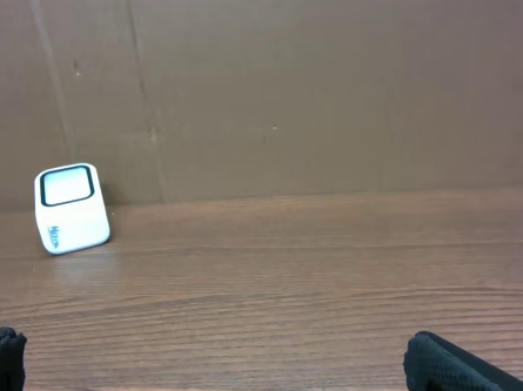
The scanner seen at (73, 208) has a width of 8.9 cm.
